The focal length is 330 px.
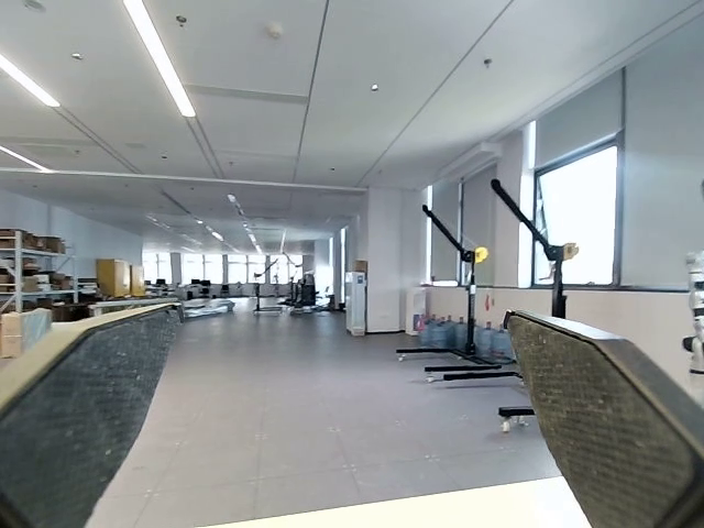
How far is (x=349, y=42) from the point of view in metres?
2.26

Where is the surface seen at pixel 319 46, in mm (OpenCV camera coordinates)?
(-221, -1670, 2316)

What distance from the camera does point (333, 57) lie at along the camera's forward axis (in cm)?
240.8

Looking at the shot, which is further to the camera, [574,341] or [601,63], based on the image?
[601,63]

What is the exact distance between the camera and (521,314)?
3.50 inches

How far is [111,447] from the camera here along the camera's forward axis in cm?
6.7

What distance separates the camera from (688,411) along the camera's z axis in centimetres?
4.9

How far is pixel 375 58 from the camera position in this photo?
2405 millimetres

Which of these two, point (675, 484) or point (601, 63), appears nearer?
point (675, 484)

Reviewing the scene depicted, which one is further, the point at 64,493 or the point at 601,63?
the point at 601,63

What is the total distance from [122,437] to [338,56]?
2872 millimetres

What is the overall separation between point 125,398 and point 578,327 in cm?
9.8

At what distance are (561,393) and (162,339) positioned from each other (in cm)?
9.7

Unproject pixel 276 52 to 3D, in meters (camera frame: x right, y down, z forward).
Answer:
(-0.532, -1.679, 2.383)

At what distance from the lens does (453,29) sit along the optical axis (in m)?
2.12

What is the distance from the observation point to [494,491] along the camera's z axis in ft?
1.51

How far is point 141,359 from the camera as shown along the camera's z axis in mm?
78

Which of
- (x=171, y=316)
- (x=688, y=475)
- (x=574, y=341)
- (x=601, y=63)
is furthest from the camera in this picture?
(x=601, y=63)

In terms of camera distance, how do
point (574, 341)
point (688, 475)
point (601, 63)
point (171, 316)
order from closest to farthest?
point (688, 475)
point (574, 341)
point (171, 316)
point (601, 63)

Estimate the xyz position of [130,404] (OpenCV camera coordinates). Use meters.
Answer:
(-0.049, 0.026, 0.074)

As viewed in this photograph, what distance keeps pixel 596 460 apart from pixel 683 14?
3041mm

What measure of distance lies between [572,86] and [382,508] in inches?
130.24
